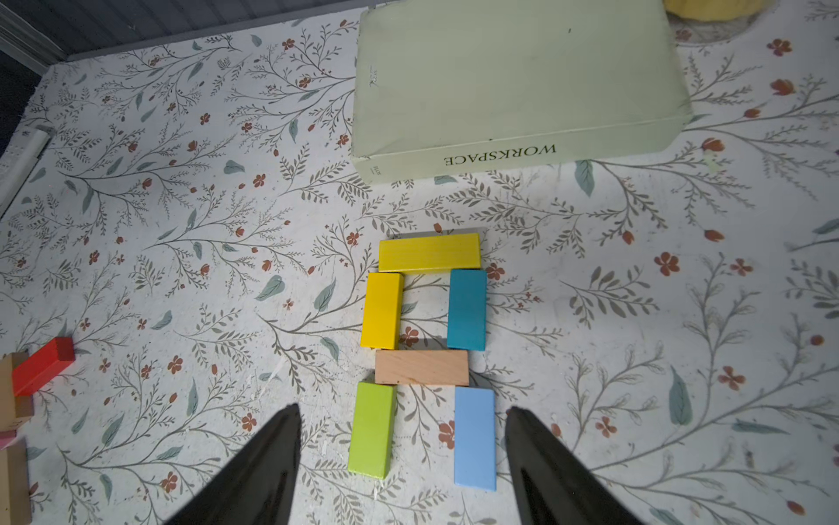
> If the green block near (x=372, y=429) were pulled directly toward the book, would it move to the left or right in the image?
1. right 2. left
1.
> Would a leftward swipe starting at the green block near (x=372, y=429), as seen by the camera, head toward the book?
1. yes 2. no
2.
